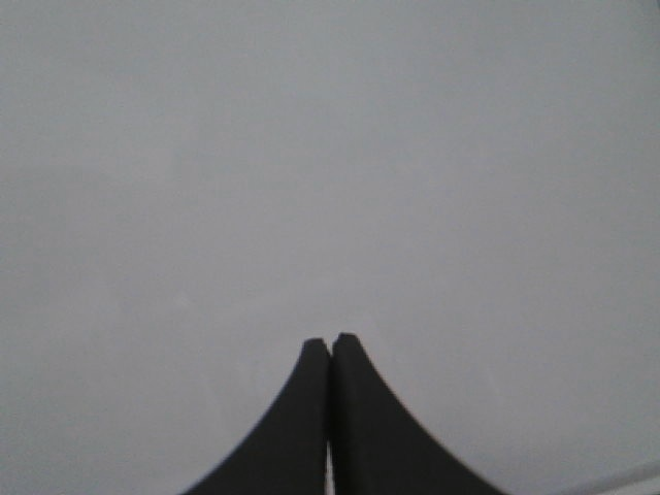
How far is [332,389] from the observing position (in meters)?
0.092

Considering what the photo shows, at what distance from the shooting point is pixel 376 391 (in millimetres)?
88

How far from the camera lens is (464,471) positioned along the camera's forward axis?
0.212ft

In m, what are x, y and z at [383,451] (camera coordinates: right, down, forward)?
(0.007, 0.030, 0.071)

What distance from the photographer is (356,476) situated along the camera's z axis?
0.066m

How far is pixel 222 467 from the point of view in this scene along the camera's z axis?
6.8cm

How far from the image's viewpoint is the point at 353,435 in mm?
76

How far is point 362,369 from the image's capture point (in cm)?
9.7

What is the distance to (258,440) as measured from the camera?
0.075 m

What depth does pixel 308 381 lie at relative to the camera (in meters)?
0.092

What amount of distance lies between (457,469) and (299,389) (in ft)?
0.108

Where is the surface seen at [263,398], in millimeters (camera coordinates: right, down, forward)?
(-40, 91, 285)

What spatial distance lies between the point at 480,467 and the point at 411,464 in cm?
24.4

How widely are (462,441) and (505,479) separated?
2.9 centimetres

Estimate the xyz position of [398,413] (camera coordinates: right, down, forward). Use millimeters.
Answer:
(10, 28, 82)
